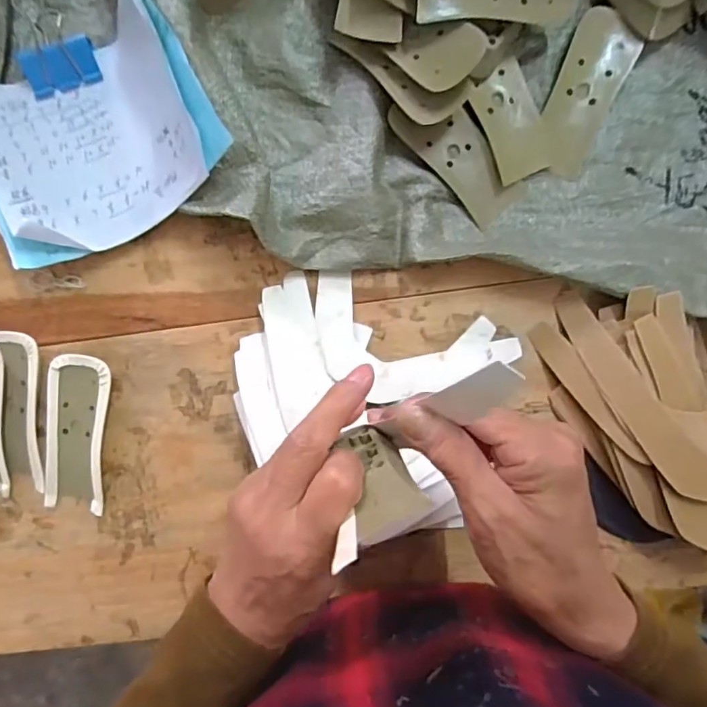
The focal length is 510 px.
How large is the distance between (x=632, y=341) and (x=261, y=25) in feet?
1.10

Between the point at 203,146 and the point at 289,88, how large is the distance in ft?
0.28

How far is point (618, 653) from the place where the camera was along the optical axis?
0.23 metres

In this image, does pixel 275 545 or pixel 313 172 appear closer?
pixel 275 545

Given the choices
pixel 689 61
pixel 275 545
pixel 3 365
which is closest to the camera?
pixel 275 545

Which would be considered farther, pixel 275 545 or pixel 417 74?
pixel 417 74

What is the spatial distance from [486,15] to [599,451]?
0.979 ft

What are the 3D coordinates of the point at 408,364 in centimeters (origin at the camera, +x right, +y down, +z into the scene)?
(3.8, 1.0, 38.0)

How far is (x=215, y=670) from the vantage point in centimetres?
24.3

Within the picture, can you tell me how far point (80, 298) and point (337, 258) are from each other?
0.20 metres

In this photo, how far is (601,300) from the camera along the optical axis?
389mm

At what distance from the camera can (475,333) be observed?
38.6cm

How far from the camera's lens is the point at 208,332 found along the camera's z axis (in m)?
0.38

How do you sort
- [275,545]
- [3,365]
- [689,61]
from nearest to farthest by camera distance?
1. [275,545]
2. [3,365]
3. [689,61]

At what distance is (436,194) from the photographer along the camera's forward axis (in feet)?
1.25

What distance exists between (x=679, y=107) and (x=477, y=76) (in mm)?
144

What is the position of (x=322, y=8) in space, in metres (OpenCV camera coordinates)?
(-0.025, -0.239, 0.382)

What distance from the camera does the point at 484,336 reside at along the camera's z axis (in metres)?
0.39

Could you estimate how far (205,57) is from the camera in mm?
343

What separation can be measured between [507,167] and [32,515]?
0.43m

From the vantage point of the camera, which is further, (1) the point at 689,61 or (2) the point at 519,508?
(1) the point at 689,61

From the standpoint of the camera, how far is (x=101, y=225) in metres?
0.37

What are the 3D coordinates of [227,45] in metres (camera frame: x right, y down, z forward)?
(-0.093, -0.217, 0.380)
